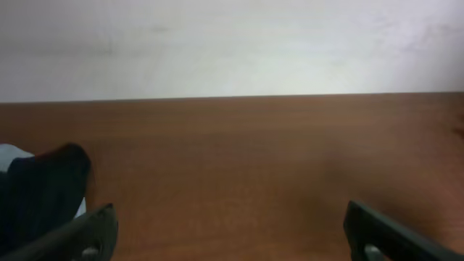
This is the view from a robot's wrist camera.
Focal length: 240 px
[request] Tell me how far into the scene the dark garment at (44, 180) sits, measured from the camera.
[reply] 338 mm
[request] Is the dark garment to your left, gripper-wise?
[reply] yes
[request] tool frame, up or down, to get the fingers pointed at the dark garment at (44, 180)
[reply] down
